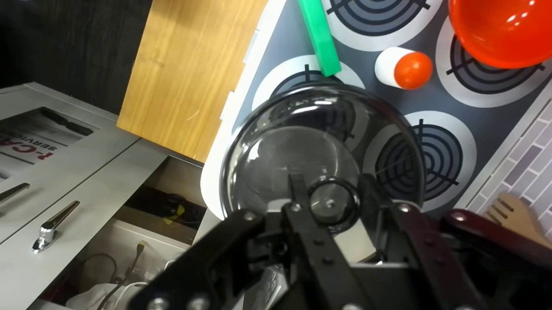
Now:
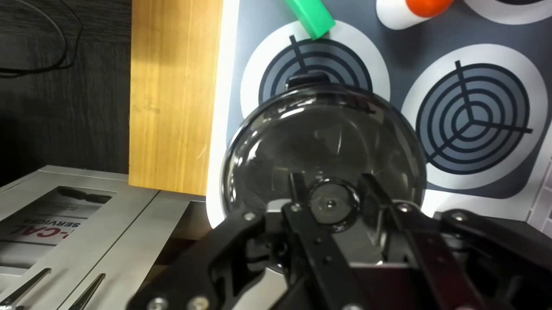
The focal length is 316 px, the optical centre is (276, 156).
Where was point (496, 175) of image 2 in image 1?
[425, 208]
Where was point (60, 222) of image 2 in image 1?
[37, 142]
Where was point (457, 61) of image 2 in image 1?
[421, 119]
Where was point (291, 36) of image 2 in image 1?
[306, 65]
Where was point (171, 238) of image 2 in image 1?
[144, 185]
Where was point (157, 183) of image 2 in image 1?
[144, 131]
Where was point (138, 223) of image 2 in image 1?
[115, 163]
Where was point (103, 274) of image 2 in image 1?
[77, 202]
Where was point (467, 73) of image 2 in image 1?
[425, 130]
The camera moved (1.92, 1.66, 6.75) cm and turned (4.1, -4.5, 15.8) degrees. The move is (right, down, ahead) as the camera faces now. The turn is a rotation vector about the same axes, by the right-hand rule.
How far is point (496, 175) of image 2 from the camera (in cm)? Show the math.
In image 1: (425, 208)
Lens distortion: small
Without the rotation = (425, 208) rotated by (-4.1, 4.5, -15.8) degrees = (470, 185)
Parallax in x = 470 - 496 = -26 px
Pixels from centre = 470 - 276 = 194 px
Depth = (focal length * move right - pixels from centre * move ahead) / parallax = (316 * 1.92 - 194 * 6.75) / (-26) = (606.72 - 1309.5) / (-26) = -702.78 / (-26) = 27.0 cm
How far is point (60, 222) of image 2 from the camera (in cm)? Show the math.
In image 1: (37, 142)
Lens distortion: small
Without the rotation = (37, 142) rotated by (-4.1, 4.5, -15.8) degrees = (80, 224)
Parallax in x = 80 - 60 = 20 px
Pixels from centre = 80 - 276 = -196 px
Depth = (focal length * move right - pixels from centre * move ahead) / parallax = (316 * 1.92 - (-196) * 6.75) / 20 = (606.72 - (-1323)) / 20 = 1929.72 / 20 = 96.5 cm
